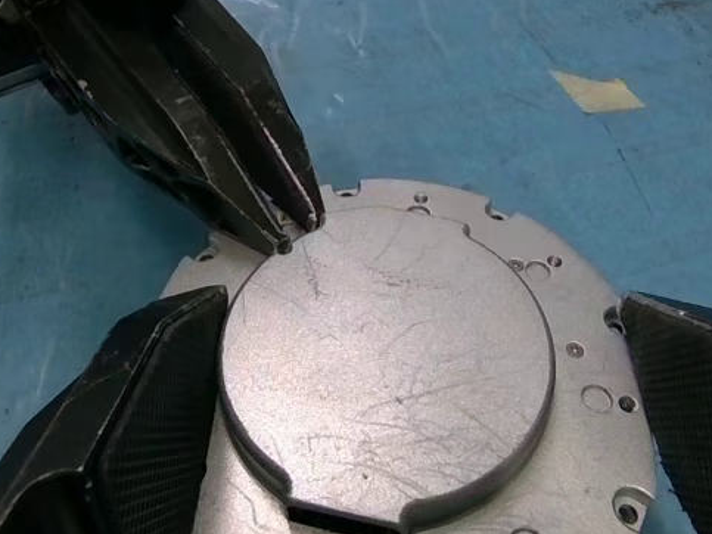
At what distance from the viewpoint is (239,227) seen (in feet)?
0.377

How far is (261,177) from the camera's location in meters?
0.121

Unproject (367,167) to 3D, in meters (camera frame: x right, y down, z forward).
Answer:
(0.004, -0.032, 0.190)

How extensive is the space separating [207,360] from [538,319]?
0.174 feet

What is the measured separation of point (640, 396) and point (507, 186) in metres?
0.104

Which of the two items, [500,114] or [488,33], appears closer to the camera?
[500,114]

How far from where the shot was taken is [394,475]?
0.079 m

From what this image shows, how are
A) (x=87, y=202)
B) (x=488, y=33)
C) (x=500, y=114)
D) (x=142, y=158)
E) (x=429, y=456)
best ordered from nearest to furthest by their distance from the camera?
(x=429, y=456) < (x=142, y=158) < (x=87, y=202) < (x=500, y=114) < (x=488, y=33)

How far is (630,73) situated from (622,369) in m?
0.174

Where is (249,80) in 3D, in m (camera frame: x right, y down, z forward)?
(-0.022, -0.039, 0.122)

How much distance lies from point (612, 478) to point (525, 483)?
0.013 meters

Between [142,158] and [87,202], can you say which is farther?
[87,202]

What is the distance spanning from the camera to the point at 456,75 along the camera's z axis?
8.71 inches

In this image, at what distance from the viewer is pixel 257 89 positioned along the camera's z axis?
12.1 centimetres

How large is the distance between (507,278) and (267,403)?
4.5cm

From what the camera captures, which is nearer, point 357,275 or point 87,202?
point 357,275

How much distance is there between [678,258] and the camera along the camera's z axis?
0.554 ft

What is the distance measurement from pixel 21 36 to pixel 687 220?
0.190m

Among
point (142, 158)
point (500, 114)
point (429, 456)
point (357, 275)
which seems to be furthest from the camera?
point (500, 114)

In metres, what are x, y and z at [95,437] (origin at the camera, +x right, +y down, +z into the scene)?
(-0.027, 0.018, 0.062)

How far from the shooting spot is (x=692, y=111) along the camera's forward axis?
0.694ft

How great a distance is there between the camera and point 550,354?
3.57 inches

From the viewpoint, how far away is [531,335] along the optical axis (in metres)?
0.093
